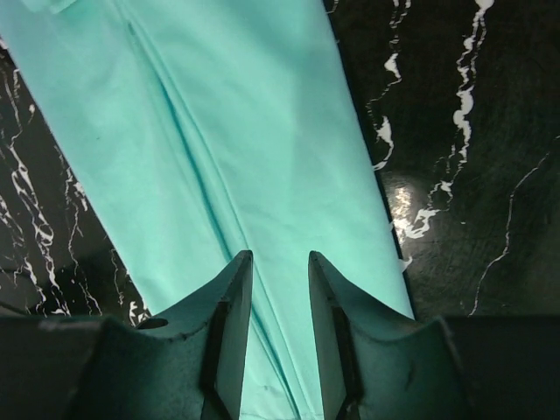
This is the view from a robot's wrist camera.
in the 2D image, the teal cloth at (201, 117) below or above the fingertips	Above.
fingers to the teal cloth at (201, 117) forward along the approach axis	99 millimeters.
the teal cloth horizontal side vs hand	Left.
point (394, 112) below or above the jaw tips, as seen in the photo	Above.
